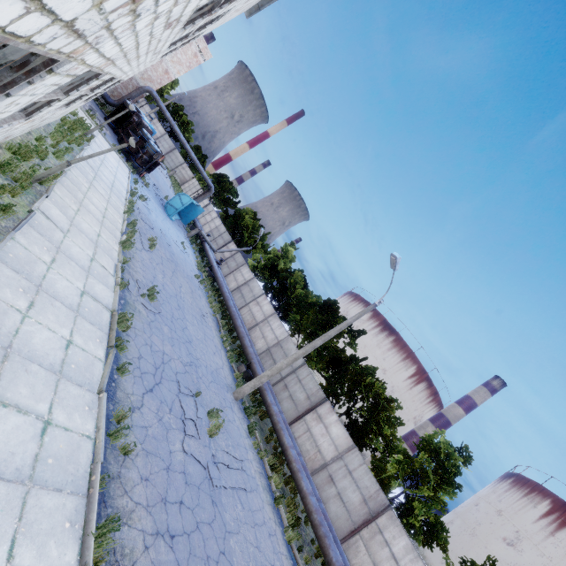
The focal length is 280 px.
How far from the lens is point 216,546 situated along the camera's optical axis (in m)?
6.79

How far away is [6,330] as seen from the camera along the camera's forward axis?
510 cm

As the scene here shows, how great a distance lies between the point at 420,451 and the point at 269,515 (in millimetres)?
10726

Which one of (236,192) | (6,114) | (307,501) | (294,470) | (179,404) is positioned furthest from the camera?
(236,192)

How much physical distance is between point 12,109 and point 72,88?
10.8ft

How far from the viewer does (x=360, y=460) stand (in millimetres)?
14492

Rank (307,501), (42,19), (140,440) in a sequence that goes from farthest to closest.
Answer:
(307,501) → (140,440) → (42,19)

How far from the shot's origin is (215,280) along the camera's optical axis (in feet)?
90.4

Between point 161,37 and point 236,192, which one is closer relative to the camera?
point 161,37

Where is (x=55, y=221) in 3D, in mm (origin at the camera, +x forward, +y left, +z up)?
(8539, 6871, 1855)

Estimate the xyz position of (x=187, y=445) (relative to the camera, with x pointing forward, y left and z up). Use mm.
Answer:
(8023, 2720, -4601)

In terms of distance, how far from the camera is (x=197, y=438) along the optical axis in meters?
8.75

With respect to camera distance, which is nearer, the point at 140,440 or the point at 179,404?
the point at 140,440

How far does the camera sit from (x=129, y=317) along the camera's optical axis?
9.34 m

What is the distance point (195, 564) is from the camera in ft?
19.4

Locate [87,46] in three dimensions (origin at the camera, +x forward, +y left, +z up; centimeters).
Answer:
(284, 195, 237)

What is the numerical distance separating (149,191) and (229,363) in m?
17.7

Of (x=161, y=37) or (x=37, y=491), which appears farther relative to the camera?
(x=161, y=37)

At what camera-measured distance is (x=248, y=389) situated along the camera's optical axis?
46.1 ft

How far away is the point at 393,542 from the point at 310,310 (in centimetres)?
1481

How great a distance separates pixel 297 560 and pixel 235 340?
41.0ft

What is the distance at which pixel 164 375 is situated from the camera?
918 centimetres

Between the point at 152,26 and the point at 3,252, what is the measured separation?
556 cm
